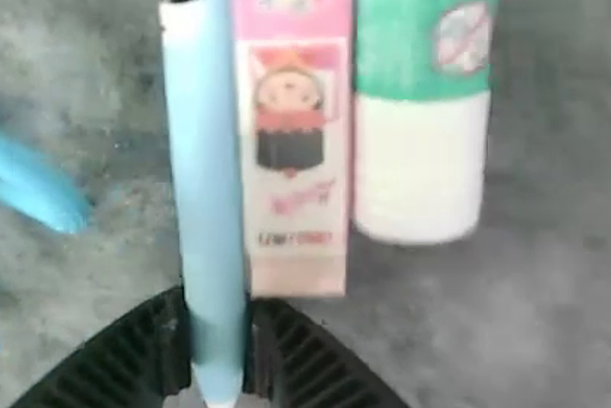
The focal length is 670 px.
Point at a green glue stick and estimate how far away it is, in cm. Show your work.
Position in the image: (421, 45)
Endpoints: (356, 47), (491, 47)
Apparent size = 491 - 356 = 135 px
Actual size ≈ 2.0 cm
Distance from the camera = focal length · actual size / apparent size = 670 · 2.0 / 135 = 9.9 cm
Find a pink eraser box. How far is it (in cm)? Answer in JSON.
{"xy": [288, 103], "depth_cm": 10.0}
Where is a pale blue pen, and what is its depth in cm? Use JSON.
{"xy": [199, 73], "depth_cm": 9.7}
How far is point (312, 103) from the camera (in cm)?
10.0
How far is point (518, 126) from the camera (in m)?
0.114
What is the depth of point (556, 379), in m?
0.136
